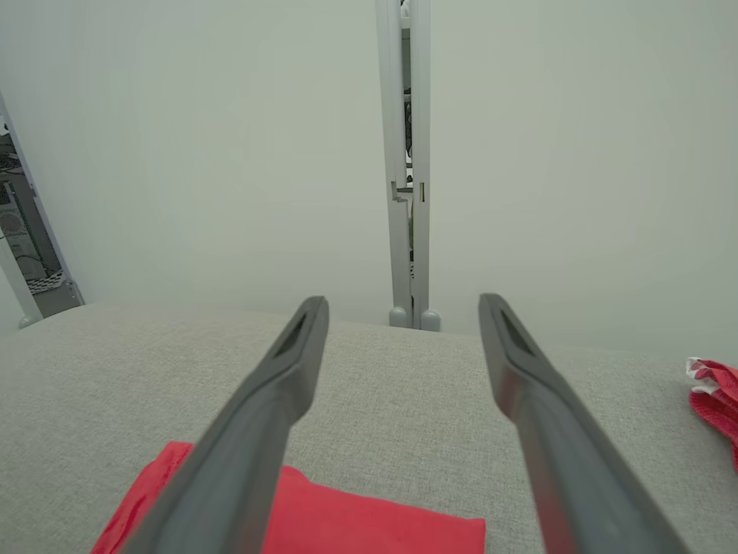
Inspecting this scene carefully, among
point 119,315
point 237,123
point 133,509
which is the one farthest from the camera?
point 237,123

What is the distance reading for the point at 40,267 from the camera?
5.790 feet

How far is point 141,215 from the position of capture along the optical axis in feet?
3.088

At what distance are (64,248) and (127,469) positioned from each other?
104.8 cm

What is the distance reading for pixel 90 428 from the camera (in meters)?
0.357

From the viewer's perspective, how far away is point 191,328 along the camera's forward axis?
0.526 meters

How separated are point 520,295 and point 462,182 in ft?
0.782

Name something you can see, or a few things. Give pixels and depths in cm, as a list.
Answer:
- garment (359, 518): 22.7 cm

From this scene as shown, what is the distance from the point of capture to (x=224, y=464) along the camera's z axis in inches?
2.54

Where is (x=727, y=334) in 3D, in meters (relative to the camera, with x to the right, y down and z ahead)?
(0.616, 0.099, 0.605)

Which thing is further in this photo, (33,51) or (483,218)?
(33,51)

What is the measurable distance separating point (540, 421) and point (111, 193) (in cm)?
112.1

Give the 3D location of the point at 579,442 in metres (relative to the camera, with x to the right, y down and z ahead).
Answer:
(0.037, 0.029, 0.064)

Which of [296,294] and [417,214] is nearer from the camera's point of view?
[417,214]

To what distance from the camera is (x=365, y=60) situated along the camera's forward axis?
629mm

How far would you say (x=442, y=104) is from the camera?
2.020 feet

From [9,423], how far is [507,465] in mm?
464

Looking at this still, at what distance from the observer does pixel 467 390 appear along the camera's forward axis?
1.197ft
